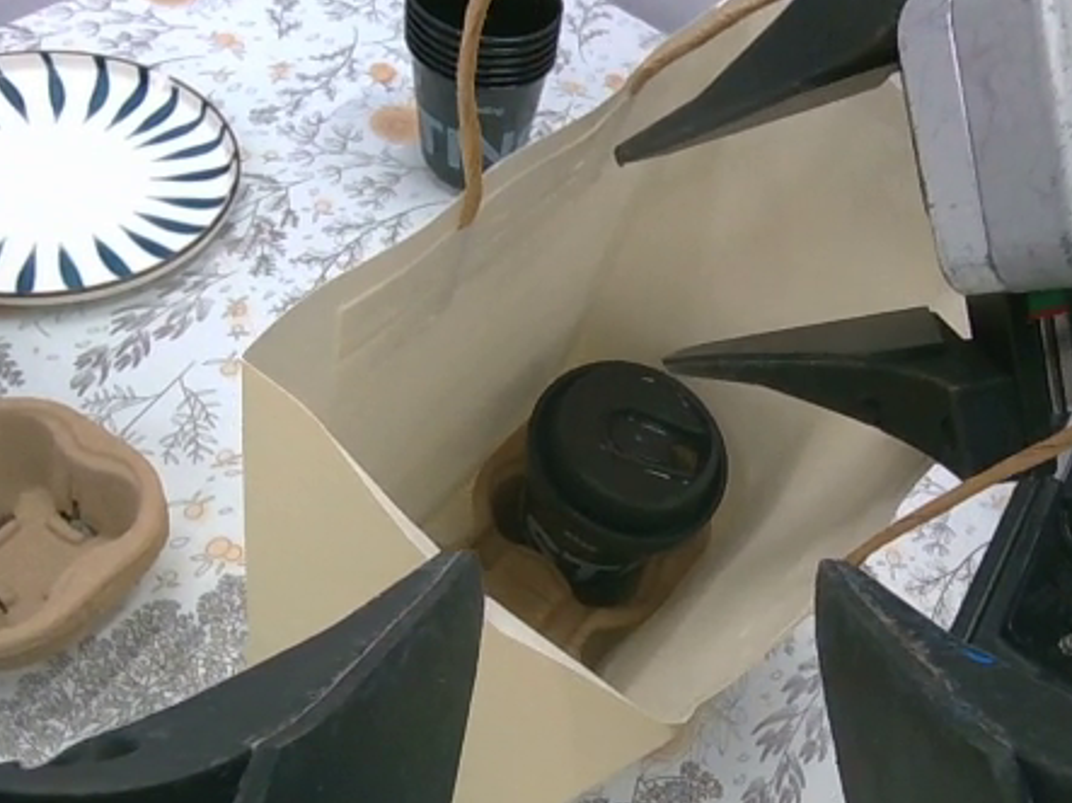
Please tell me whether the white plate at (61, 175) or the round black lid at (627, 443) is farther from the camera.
The white plate.
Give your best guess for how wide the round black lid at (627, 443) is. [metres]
About 0.079 m.
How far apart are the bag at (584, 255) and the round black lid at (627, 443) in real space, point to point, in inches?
About 3.1 in.
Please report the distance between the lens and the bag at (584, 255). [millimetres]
About 383 mm.
